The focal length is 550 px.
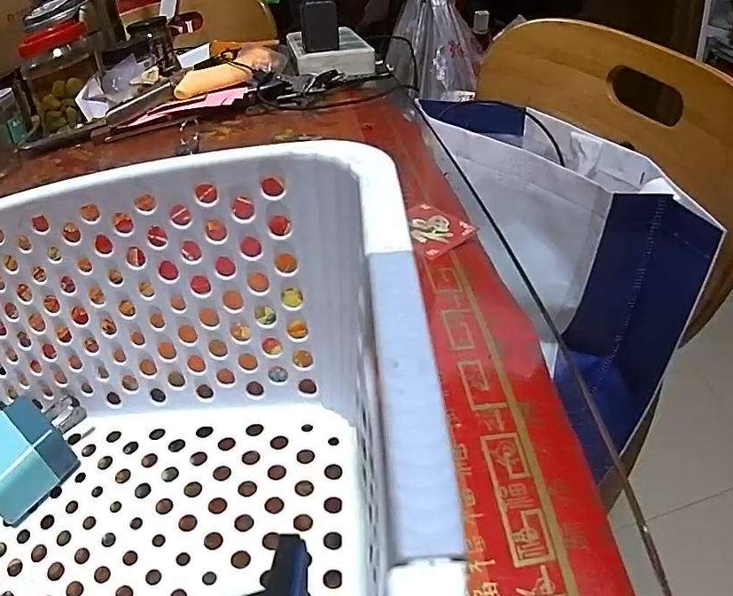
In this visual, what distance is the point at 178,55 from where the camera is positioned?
0.677m

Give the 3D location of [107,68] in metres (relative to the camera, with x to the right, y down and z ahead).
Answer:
(-0.325, -0.315, 0.613)

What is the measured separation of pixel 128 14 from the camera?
3.068ft

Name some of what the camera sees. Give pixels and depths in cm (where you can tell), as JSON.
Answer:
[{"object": "teal charger", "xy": [18, 465], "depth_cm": 18.4}, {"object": "wooden chair", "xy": [635, 95]}]

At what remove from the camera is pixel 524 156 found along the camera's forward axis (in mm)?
476

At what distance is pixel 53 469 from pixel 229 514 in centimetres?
8.2

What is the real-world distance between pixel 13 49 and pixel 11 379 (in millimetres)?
1017

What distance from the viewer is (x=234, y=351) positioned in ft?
0.710

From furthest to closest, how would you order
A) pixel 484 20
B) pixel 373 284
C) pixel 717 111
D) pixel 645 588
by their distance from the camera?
pixel 484 20
pixel 717 111
pixel 645 588
pixel 373 284

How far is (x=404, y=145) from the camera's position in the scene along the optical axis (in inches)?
19.40

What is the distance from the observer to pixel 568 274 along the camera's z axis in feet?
1.623

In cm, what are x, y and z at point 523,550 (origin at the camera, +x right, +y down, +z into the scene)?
(6.4, 9.7, 19.3)

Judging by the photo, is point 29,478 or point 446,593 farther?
point 29,478

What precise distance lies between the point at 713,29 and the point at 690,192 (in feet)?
6.128

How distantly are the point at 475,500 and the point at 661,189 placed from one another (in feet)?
1.356

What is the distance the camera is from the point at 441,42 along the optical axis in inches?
31.17

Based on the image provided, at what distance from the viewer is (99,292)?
0.204 metres
